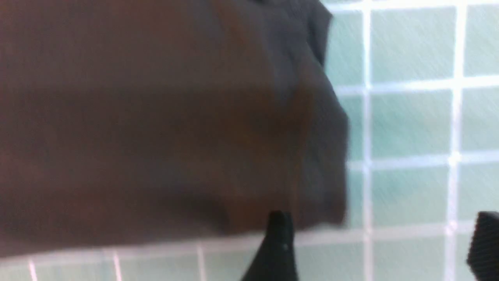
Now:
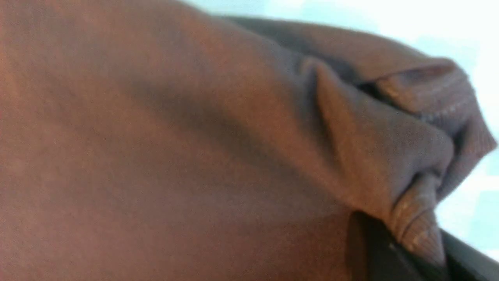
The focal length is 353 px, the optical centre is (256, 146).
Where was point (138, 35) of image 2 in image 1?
out of view
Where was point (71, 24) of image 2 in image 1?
out of view
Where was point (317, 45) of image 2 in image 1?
out of view
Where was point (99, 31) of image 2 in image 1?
out of view
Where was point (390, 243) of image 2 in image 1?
on the gripper
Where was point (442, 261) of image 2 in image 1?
on the gripper
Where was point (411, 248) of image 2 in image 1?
on the gripper
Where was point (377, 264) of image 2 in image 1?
on the gripper
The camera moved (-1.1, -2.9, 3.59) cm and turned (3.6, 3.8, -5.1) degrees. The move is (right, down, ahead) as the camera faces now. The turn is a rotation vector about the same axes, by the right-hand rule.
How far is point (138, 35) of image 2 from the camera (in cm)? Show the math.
Match in image 1: out of view, so can't triangulate
Estimated depth ≈ 13.1 cm
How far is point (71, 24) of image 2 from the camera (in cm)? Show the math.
Match in image 1: out of view, so can't triangulate
Estimated depth ≈ 13.1 cm
